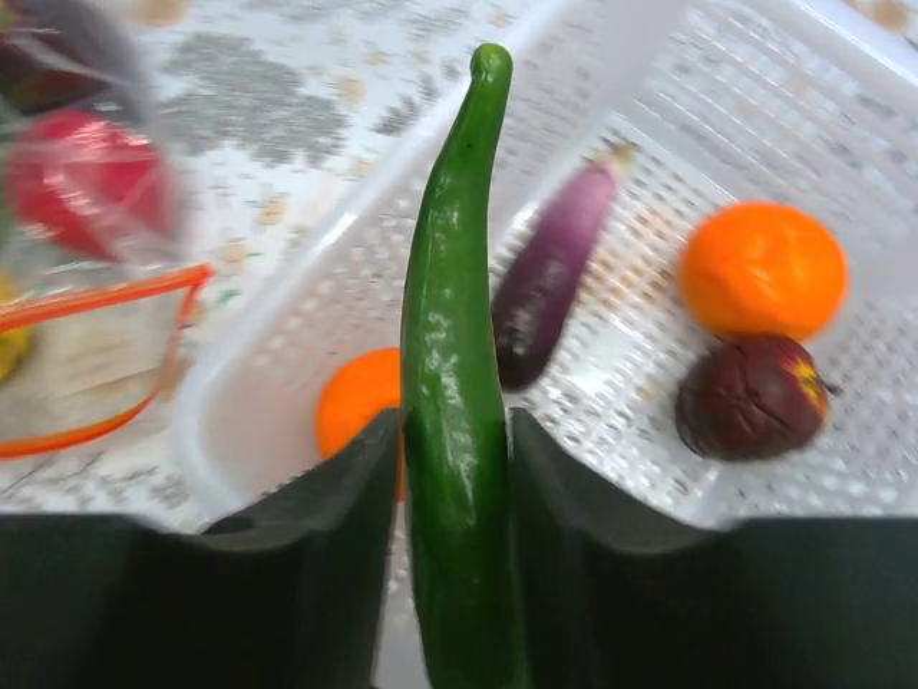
Input: If the two objects were actually the same size, which would look bigger in the image, the long green cucumber at [456, 359] or the dark plum at [750, 398]?
Output: The long green cucumber.
Input: If I want to set a napkin beside the dark plum at [750, 398] on the side away from the long green cucumber at [456, 359], which side of the dark plum at [750, 398] is that in the image, left or right?
Output: Right.
Input: Which side of the dark plum at [750, 398] needs a block so the purple eggplant at [554, 280] can't slide sideways into it, left or right, from the camera's view?
Output: Left.
